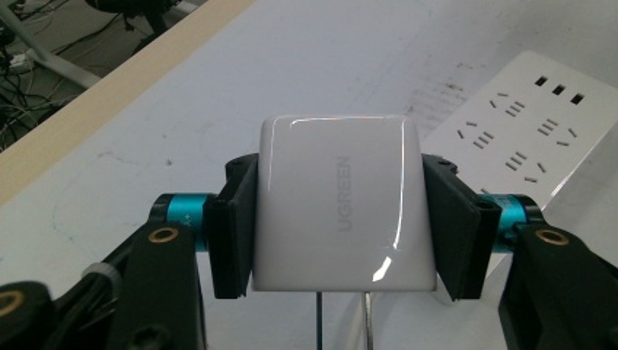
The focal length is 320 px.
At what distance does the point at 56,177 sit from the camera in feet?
0.908

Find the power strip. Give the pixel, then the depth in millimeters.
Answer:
(526, 131), 229 millimeters

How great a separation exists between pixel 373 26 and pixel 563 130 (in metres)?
0.214

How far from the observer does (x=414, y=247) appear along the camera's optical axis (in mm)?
86

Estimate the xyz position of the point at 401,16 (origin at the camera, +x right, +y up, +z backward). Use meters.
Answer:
(0.105, 0.180, -0.358)

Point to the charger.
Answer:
[338, 204]

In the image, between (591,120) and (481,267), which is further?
(591,120)

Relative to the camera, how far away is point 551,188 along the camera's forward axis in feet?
0.670

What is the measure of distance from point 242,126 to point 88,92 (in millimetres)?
209

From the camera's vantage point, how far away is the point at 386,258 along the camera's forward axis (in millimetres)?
84

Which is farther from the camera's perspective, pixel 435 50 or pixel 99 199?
pixel 435 50

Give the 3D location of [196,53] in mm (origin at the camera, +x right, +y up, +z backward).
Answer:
(-127, 136, -352)

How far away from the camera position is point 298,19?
1.213ft

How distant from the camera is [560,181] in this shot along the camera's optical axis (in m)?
0.207

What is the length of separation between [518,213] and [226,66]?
32.2 cm

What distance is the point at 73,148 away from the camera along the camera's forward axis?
0.307 metres

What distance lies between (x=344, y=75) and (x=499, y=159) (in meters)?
0.163

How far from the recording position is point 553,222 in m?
0.222
